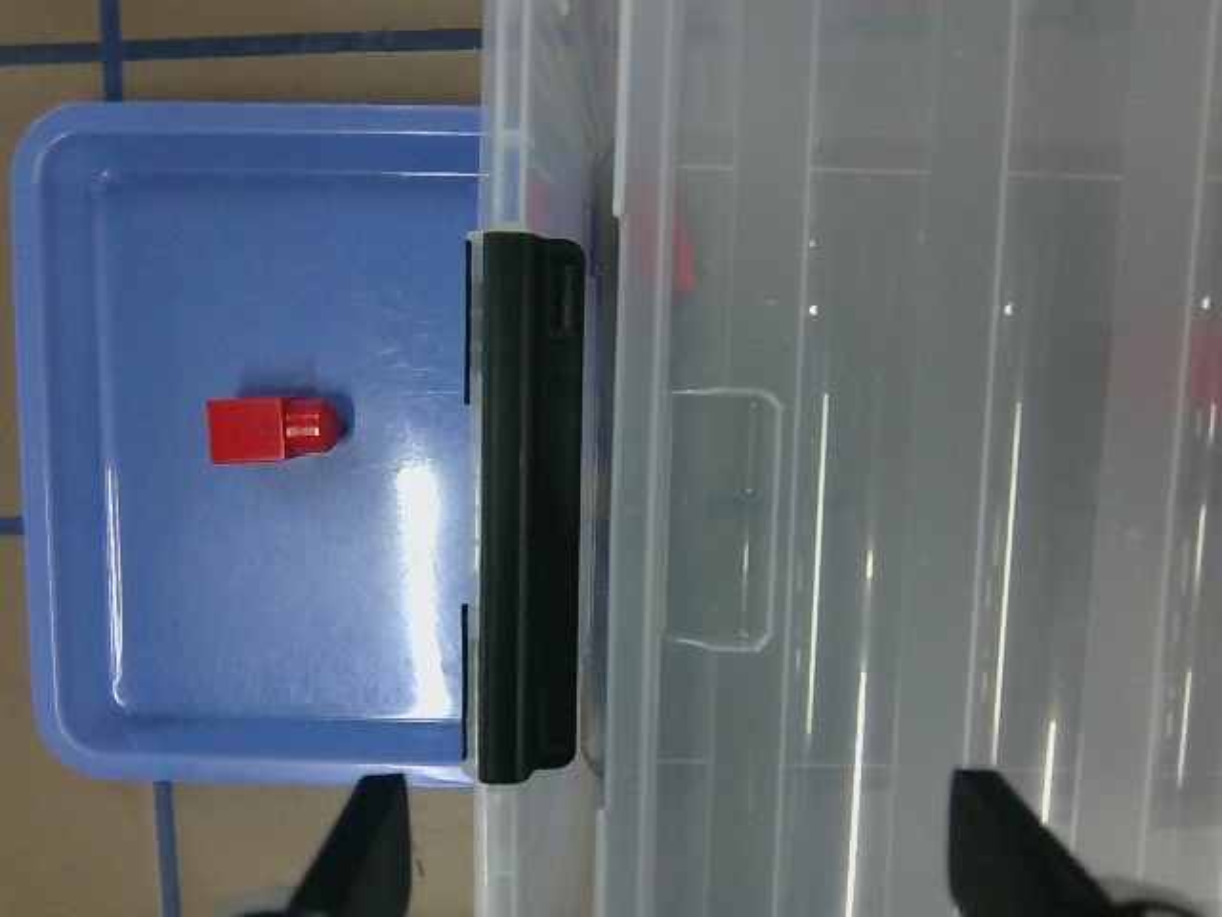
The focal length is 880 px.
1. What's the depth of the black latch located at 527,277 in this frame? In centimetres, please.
Estimated at 28.0 cm.
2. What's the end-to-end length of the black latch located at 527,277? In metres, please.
I'd guess 0.177 m.
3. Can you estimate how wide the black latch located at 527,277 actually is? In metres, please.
0.033 m
